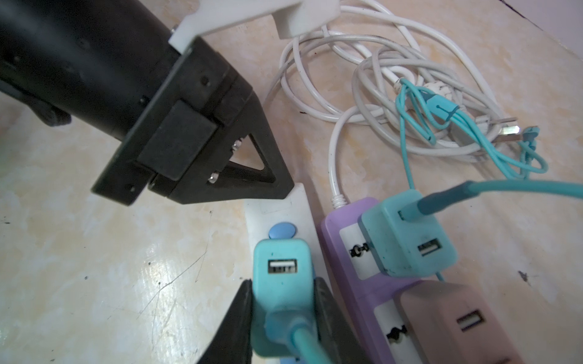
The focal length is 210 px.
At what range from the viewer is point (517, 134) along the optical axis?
19.2cm

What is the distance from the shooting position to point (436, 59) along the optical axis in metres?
0.28

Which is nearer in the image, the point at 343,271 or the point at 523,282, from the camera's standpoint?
the point at 343,271

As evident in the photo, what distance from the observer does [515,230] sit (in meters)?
0.20

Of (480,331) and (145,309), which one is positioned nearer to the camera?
(480,331)

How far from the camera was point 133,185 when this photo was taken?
7.6 cm

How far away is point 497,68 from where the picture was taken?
27.5 cm

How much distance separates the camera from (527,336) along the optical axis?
16.8cm

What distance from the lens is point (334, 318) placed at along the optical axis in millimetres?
72

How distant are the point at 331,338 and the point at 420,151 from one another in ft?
0.54

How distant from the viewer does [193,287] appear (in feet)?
0.54

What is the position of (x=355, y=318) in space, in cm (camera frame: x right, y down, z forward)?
(4.4, 8.8, 14.9)

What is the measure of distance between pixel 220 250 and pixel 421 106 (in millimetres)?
203

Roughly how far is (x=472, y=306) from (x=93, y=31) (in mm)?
189

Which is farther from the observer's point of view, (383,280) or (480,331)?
(383,280)

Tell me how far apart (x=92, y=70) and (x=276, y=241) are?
0.311 ft

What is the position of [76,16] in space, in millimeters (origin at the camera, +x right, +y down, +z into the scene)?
(-75, -54, 66)

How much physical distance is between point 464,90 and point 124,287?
14.51 inches

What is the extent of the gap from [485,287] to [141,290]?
0.27 metres

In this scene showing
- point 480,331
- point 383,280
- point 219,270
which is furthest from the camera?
point 219,270

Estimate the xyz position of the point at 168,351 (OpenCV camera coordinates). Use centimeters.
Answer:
(-8.8, 11.3, 14.8)

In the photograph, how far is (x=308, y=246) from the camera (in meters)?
0.09

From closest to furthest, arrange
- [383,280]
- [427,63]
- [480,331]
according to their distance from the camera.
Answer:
[480,331], [383,280], [427,63]
